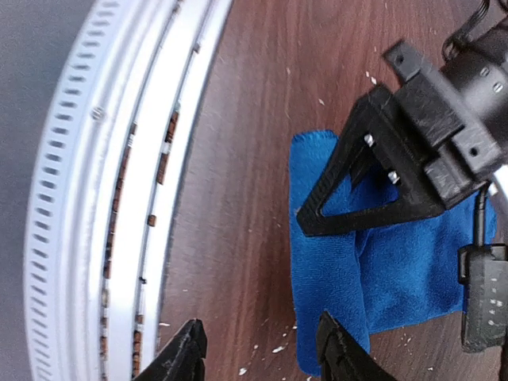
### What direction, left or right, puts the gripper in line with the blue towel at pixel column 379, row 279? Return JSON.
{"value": "right"}

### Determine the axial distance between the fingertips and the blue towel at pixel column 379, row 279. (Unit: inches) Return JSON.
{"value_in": 2.5}

